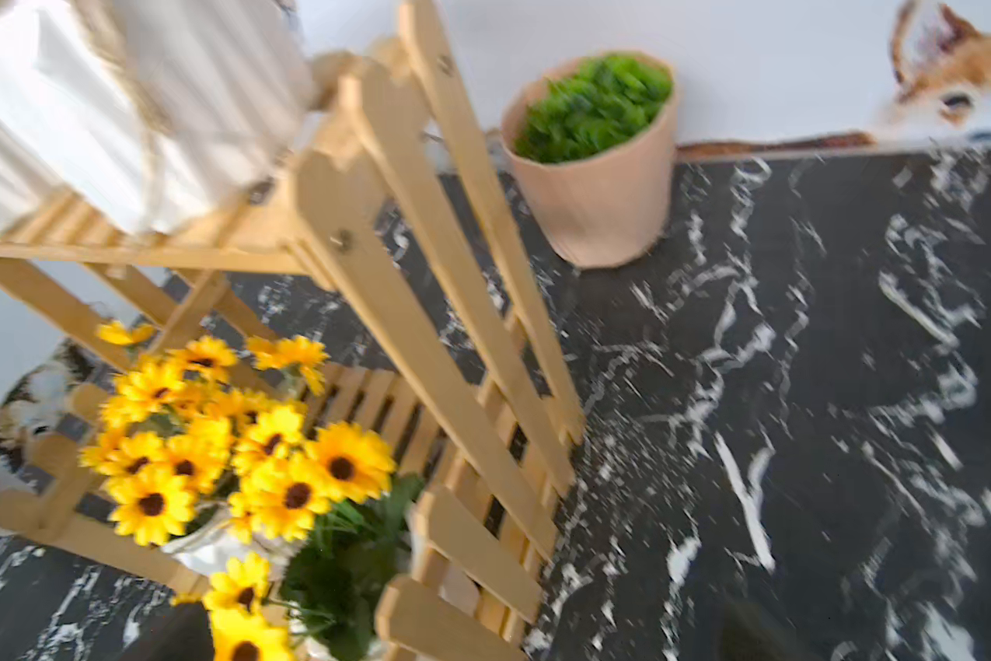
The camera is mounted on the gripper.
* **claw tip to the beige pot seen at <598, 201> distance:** 34.4 centimetres
